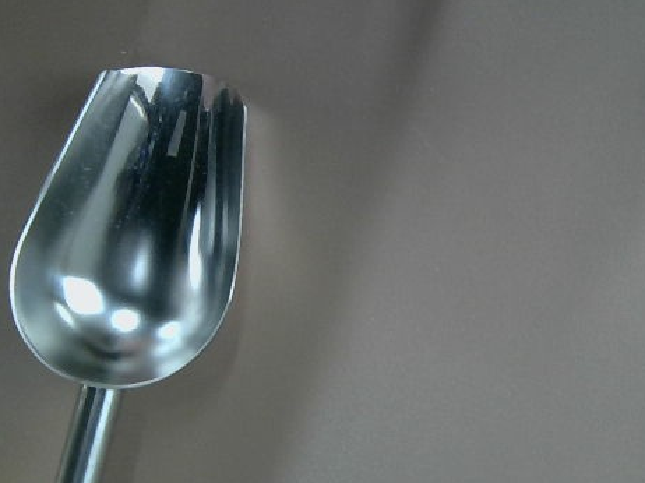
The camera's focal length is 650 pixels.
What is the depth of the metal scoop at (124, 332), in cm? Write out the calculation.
Physical size ~ 8.4 cm
Opposite edges: (10, 281), (189, 362)
Apparent size = sqrt((189 - 10)**2 + (362 - 281)**2) = 196 px
Distance = focal length * physical size / apparent size = 650 * 8.4 / 196 = 27.9 cm
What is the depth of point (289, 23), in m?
0.304
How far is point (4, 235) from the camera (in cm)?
32.0
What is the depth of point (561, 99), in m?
0.300
